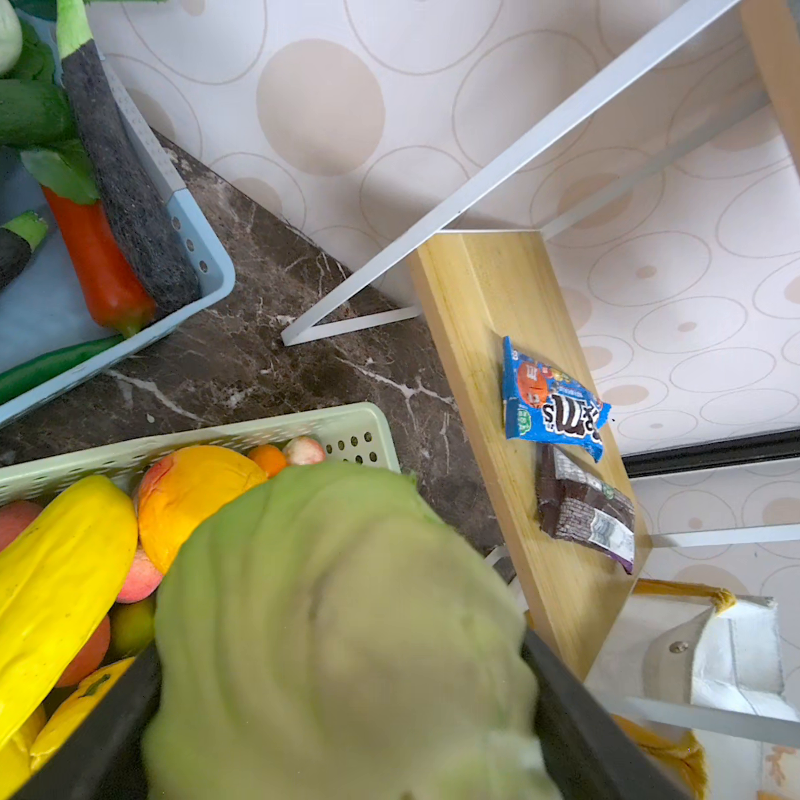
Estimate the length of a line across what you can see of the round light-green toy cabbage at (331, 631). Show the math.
Physical span ≈ 6.0 cm
Endpoints: (157, 631), (523, 631)
Span in the image = 523 - 157 = 366 px
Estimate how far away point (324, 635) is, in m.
0.064
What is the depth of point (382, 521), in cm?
7.7
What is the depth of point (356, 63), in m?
0.330
